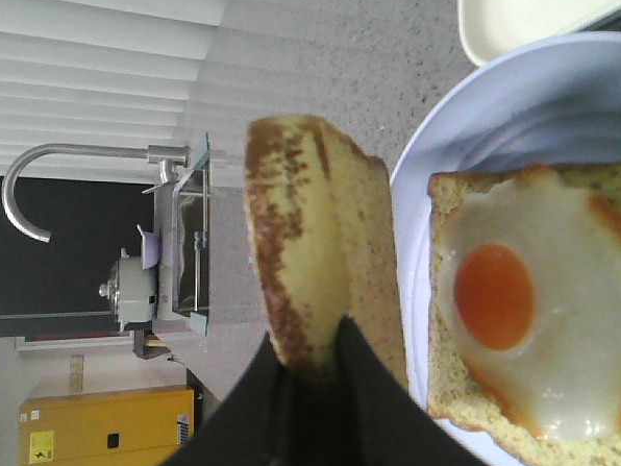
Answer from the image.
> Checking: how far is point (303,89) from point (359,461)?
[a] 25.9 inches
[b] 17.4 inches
[b]
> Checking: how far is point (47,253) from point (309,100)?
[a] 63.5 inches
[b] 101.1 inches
[a]
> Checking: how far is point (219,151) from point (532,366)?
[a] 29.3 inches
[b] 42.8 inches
[a]
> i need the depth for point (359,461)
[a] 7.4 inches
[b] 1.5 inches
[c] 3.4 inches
[c]
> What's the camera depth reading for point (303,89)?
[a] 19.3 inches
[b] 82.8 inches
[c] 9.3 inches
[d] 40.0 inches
[a]
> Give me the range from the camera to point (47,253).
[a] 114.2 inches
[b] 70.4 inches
[b]
